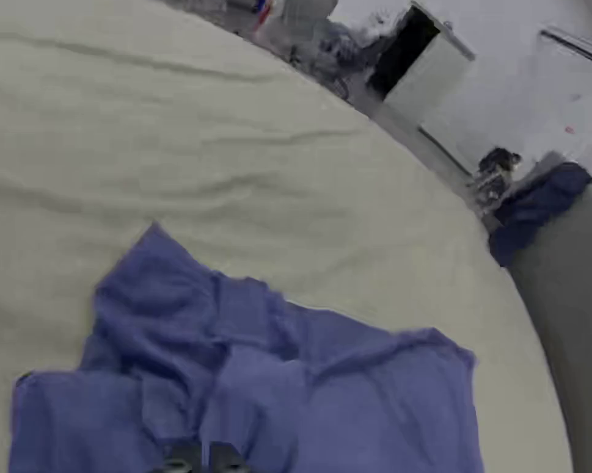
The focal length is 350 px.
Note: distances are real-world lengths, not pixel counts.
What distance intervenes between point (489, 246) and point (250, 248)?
3.979ft

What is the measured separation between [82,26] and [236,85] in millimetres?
343

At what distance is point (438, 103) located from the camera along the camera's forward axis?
7.004 m

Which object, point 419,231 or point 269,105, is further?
point 419,231

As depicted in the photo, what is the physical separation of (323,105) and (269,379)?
1.030 meters

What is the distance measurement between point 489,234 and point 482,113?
718.4cm

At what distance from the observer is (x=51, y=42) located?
0.402m

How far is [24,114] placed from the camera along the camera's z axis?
277 millimetres

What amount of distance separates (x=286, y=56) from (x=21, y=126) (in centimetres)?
298.4

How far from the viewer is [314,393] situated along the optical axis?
294 mm

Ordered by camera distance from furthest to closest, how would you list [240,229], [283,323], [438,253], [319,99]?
[319,99] > [438,253] > [240,229] > [283,323]

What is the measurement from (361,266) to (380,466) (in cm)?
29.0

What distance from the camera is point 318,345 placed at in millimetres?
334

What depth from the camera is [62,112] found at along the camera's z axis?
0.316 metres

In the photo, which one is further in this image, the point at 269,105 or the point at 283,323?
the point at 269,105

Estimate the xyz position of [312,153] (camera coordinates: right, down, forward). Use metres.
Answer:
(0.037, -0.169, 0.706)

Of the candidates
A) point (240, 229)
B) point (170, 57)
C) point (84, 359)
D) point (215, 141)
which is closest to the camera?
point (84, 359)

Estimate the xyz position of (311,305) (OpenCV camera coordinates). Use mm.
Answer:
(18, 75, 378)

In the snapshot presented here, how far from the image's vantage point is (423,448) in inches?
13.85

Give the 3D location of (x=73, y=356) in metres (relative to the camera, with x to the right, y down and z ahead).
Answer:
(-0.140, 0.075, 0.179)

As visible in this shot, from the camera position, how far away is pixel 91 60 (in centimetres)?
43.2

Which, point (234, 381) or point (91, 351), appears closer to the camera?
point (91, 351)

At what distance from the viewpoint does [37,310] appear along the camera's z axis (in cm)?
17.8
